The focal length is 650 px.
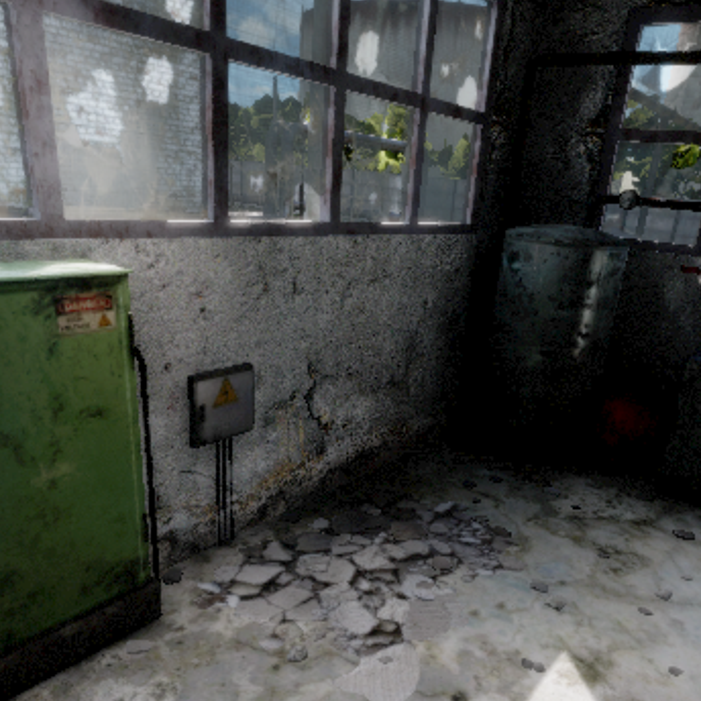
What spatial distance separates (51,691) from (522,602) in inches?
137

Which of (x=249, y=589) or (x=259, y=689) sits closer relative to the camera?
(x=259, y=689)

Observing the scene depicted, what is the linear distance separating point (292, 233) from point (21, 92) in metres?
2.27

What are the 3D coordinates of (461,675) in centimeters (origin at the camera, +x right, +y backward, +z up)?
(77, -415, -225)

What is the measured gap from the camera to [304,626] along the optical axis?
181 inches

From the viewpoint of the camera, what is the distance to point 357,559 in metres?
5.42

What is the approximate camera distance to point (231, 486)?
564cm

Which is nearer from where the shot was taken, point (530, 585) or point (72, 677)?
point (72, 677)

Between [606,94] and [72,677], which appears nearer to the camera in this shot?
[72,677]

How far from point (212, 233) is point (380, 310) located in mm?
2303

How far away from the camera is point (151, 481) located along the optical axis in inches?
181

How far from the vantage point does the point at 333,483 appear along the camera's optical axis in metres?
6.92

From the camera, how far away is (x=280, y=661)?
4.23 m

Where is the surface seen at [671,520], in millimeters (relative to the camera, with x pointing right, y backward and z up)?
(3482, -6624, -1850)

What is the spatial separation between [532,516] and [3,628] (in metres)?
4.86

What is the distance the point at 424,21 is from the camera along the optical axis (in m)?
6.80

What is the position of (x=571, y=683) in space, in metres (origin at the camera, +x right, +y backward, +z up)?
(1.54, -4.11, -2.32)

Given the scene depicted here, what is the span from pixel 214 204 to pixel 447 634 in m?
3.63

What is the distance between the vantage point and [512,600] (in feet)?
16.6

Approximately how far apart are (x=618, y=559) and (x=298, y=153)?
2164 inches

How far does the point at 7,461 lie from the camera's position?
364 cm

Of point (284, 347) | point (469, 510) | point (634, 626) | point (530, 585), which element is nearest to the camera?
point (634, 626)

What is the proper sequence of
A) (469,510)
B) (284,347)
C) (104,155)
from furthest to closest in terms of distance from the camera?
1. (104,155)
2. (469,510)
3. (284,347)
